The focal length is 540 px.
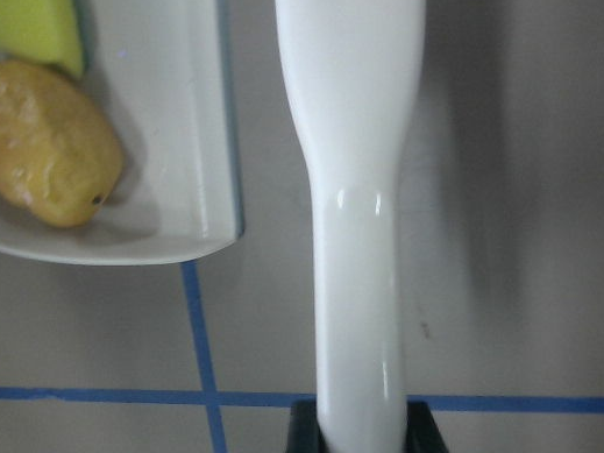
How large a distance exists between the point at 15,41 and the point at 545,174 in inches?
11.19

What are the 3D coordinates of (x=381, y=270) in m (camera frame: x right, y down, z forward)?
(0.020, 0.011, 0.137)

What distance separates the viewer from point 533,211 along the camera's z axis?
26.3 cm

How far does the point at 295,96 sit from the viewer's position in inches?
5.77

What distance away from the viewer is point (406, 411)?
140 millimetres

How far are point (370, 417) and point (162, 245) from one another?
0.203 m

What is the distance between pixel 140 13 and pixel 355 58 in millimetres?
199

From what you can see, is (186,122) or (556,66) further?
(186,122)

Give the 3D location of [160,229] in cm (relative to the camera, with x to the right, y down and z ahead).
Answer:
(-8.3, 0.2, 32.0)

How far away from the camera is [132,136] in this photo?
312 mm

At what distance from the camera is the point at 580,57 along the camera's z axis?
0.798 feet

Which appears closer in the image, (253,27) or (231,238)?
(253,27)

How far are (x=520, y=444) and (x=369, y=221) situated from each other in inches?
8.76

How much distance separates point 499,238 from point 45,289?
0.280 m

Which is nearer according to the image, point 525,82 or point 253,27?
point 525,82

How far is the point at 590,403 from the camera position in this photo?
0.277 m

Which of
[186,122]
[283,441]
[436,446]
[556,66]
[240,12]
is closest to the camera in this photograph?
[436,446]

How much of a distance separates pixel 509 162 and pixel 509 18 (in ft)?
0.217

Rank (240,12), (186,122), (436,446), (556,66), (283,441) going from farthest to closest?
(283,441) → (186,122) → (240,12) → (556,66) → (436,446)

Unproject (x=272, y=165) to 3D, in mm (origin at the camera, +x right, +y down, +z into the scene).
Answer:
(-16, -33, 294)

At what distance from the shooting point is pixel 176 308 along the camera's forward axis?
1.084ft

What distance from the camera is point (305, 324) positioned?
310 millimetres

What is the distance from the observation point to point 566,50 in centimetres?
24.4
